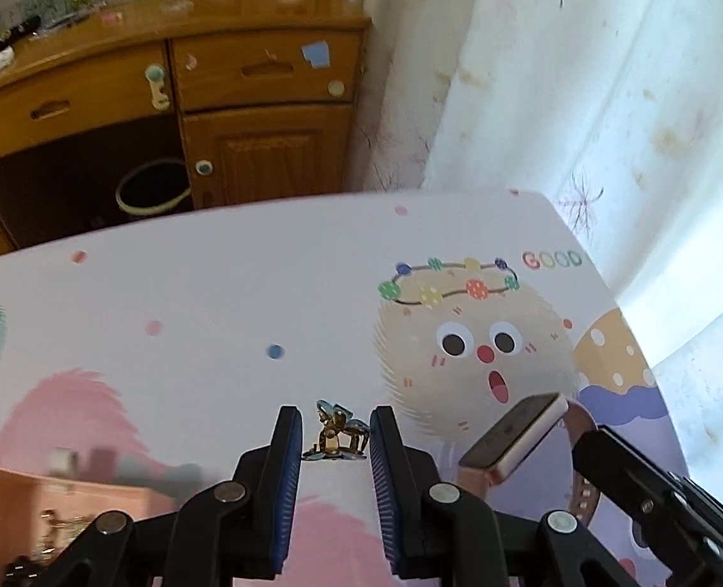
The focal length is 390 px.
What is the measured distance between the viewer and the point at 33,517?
0.150 m

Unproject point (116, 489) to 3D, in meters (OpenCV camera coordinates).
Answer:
(-0.118, 0.094, 0.144)

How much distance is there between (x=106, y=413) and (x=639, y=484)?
28.7 centimetres

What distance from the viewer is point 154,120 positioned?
63.3 centimetres

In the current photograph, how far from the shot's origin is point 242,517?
0.069 metres

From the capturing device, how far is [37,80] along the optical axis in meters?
0.428

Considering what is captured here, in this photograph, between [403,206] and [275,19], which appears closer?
[403,206]

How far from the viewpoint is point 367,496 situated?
0.210 meters

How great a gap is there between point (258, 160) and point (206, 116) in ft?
0.494

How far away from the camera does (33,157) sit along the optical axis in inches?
27.52

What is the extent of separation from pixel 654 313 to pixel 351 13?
2.181 feet

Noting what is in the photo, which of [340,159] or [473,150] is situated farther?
[340,159]

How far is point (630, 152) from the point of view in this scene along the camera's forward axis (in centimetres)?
28.4

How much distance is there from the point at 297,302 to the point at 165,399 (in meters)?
0.117

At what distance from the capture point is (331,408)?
239 mm

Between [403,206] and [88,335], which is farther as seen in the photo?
[403,206]

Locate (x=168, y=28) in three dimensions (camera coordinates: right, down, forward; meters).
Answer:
(-0.303, -0.447, 0.475)
